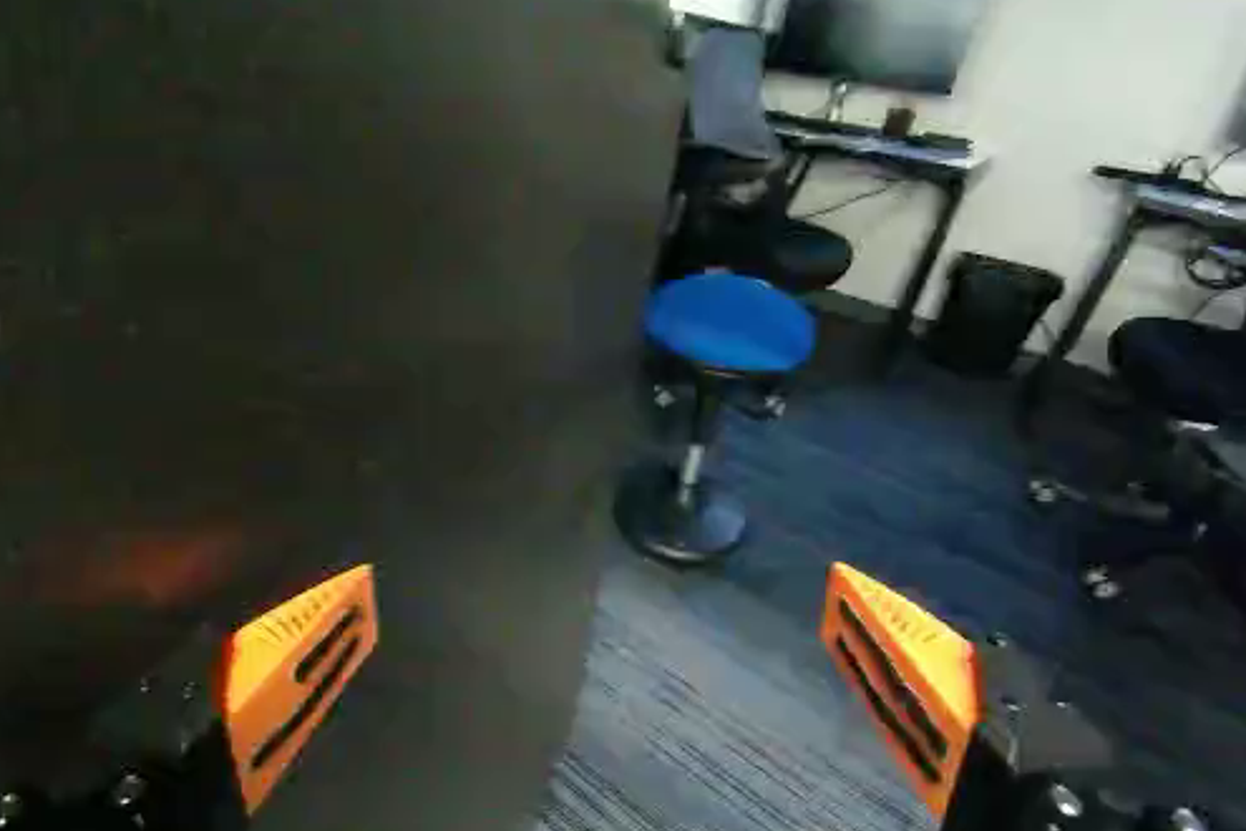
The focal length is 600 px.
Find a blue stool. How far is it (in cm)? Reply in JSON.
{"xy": [733, 333], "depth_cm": 108.3}
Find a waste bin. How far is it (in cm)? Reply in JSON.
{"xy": [998, 300], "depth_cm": 228.2}
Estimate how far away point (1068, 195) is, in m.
2.206
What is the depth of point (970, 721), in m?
0.116
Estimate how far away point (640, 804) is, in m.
0.929
